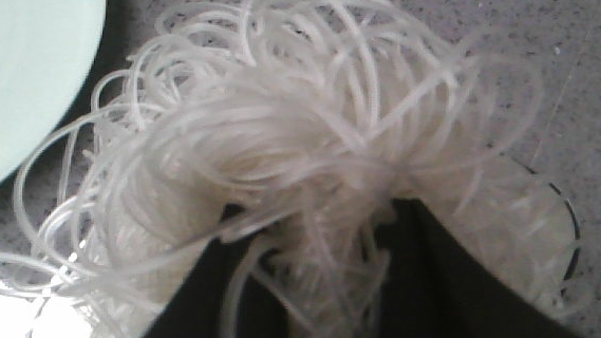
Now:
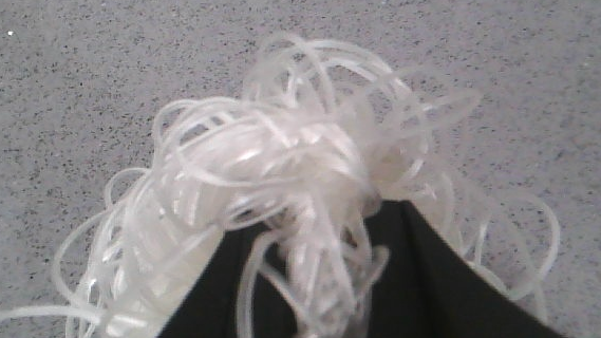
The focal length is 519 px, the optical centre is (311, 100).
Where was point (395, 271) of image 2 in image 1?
on the gripper
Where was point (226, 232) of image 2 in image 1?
on the gripper
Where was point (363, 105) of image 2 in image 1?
moved
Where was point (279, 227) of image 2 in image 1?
moved
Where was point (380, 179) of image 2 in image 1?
moved
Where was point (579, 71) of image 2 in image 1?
out of view
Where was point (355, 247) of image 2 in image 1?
moved
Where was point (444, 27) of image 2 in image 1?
out of view
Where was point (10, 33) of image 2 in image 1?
out of view
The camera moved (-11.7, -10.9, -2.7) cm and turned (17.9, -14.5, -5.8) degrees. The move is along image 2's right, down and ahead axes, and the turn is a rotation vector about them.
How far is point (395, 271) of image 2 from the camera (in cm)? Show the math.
Same point in image 1: it moves with the camera, so can't triangulate
Depth by eye ~ 9.3 cm
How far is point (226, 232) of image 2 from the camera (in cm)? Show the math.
Same point in image 1: it moves with the camera, so can't triangulate
Depth by eye ~ 10.6 cm
